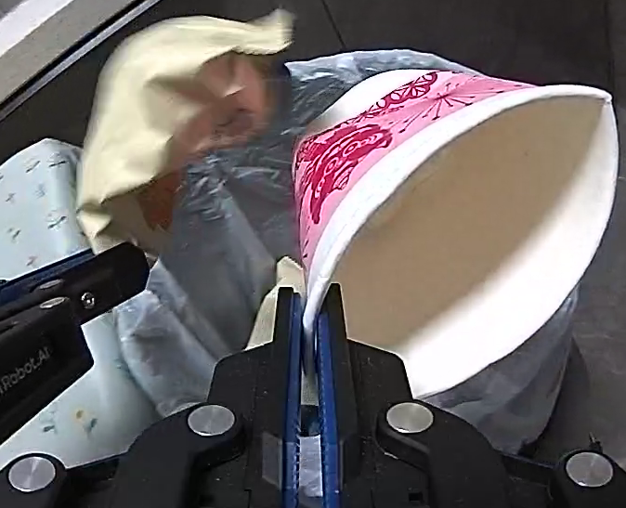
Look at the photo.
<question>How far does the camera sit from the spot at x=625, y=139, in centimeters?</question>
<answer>106.5 cm</answer>
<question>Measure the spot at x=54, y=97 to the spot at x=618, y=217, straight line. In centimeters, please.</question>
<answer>97.4 cm</answer>
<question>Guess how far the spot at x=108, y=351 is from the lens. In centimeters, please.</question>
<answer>30.2 cm</answer>
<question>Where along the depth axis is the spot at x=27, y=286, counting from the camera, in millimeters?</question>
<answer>170 mm</answer>
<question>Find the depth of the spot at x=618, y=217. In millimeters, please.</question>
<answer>995 mm</answer>
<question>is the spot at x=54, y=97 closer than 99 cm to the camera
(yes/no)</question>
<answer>yes</answer>
